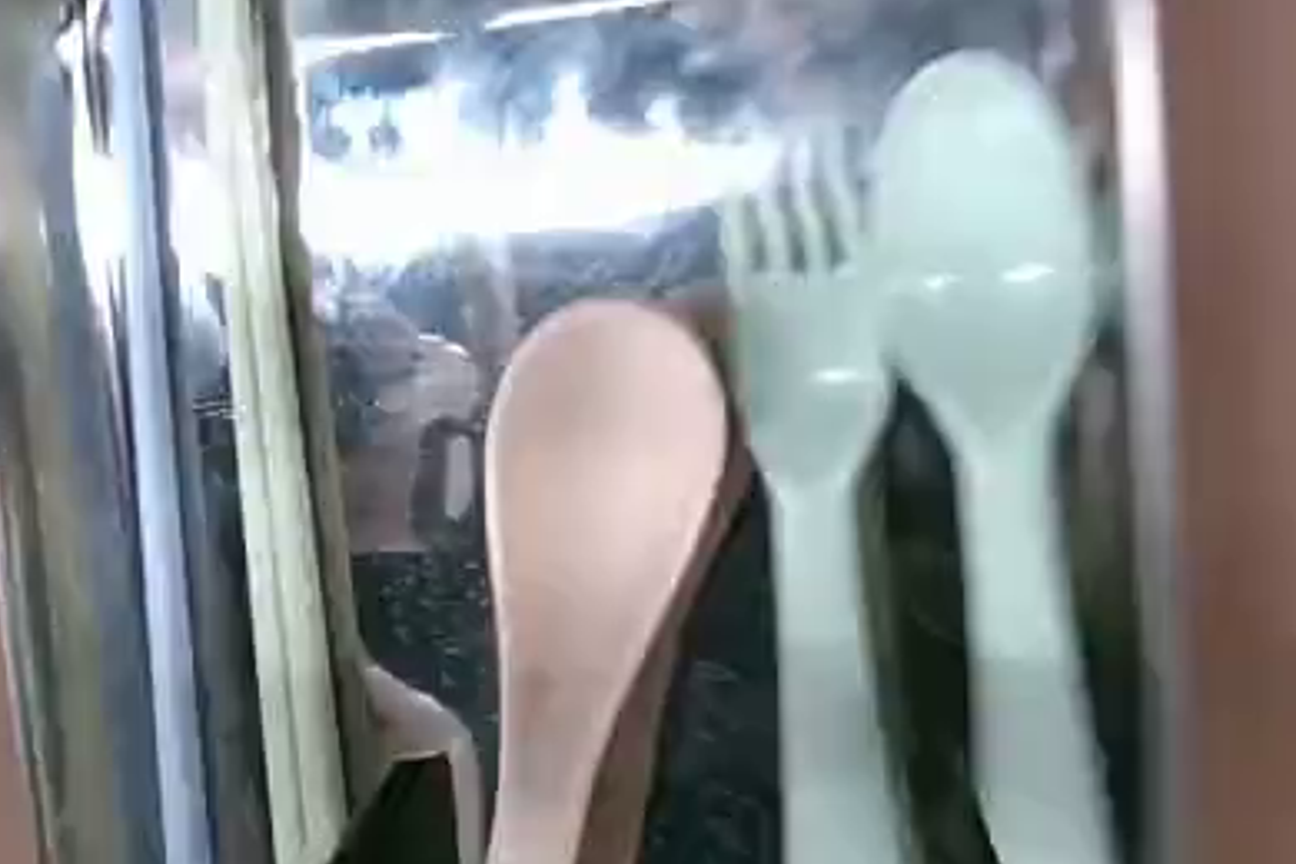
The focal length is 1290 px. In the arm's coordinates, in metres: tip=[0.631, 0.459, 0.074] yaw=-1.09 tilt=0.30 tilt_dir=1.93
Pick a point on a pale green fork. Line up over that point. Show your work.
Pale green fork: pixel (829, 672)
Going straight down, the gripper lands at: (805, 655)
Gap right in the picture: about 0.004 m
Gap up in the picture: about -0.002 m
Picture right, in the arm's axes = (cos(yaw), sin(yaw)) = (cos(-1.09), sin(-1.09)) = (0.462, -0.887)
Picture up, in the arm's axes = (-sin(yaw), cos(yaw)) = (0.887, 0.462)
Move = gap right * picture right + gap up * picture up = 0.004 * (0.462, -0.887) + (-0.002) * (0.887, 0.462) = (0.000, -0.004) m
Target = tip + move = (0.631, 0.459) + (0.000, -0.004) = (0.631, 0.455) m
Distance to move = sqrt(0.000^2 + (-0.004)^2) = 0.004 m
Lined up before moving (within 0.02 m)? 0.004 < 0.02, so yes
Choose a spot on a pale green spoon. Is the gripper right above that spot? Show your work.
Pale green spoon: pixel (1001, 407)
Going straight down, the gripper lands at: (805, 655)
Gap right in the picture: about 0.031 m
Gap up in the picture: about 0.042 m
Picture right, in the arm's axes = (cos(yaw), sin(yaw)) = (cos(-1.09), sin(-1.09)) = (0.462, -0.887)
Picture up, in the arm's axes = (-sin(yaw), cos(yaw)) = (0.887, 0.462)
Move = gap right * picture right + gap up * picture up = 0.031 * (0.462, -0.887) + 0.042 * (0.887, 0.462) = (0.052, -0.008) m
Target = tip + move = (0.631, 0.459) + (0.052, -0.008) = (0.683, 0.451) m
Distance to move = sqrt(0.052^2 + (-0.008)^2) = 0.053 m
Lined up (within 0.02 m)? 0.053 >= 0.02, so no
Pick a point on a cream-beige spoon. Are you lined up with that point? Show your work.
Cream-beige spoon: pixel (586, 510)
Going straight down, the gripper lands at: (805, 655)
Gap right in the picture: about -0.027 m
Gap up in the picture: about 0.028 m
Picture right, in the arm's axes = (cos(yaw), sin(yaw)) = (cos(-1.09), sin(-1.09)) = (0.462, -0.887)
Picture up, in the arm's axes = (-sin(yaw), cos(yaw)) = (0.887, 0.462)
Move = gap right * picture right + gap up * picture up = -0.027 * (0.462, -0.887) + 0.028 * (0.887, 0.462) = (0.012, 0.037) m
Target = tip + move = (0.631, 0.459) + (0.012, 0.037) = (0.643, 0.496) m
Distance to move = sqrt(0.012^2 + 0.037^2) = 0.039 m
Lined up (within 0.02 m)? 0.039 >= 0.02, so no
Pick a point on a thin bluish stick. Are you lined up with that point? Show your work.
Thin bluish stick: pixel (157, 456)
Going straight down, the gripper lands at: (805, 655)
Gap right in the picture: about -0.129 m
Gap up in the picture: about 0.028 m
Picture right, in the arm's axes = (cos(yaw), sin(yaw)) = (cos(-1.09), sin(-1.09)) = (0.462, -0.887)
Picture up, in the arm's axes = (-sin(yaw), cos(yaw)) = (0.887, 0.462)
Move = gap right * picture right + gap up * picture up = -0.129 * (0.462, -0.887) + 0.028 * (0.887, 0.462) = (-0.035, 0.127) m
Target = tip + move = (0.631, 0.459) + (-0.035, 0.127) = (0.596, 0.586) m
Distance to move = sqrt((-0.035)^2 + 0.127^2) = 0.132 m
Lined up (within 0.02 m)? 0.132 >= 0.02, so no
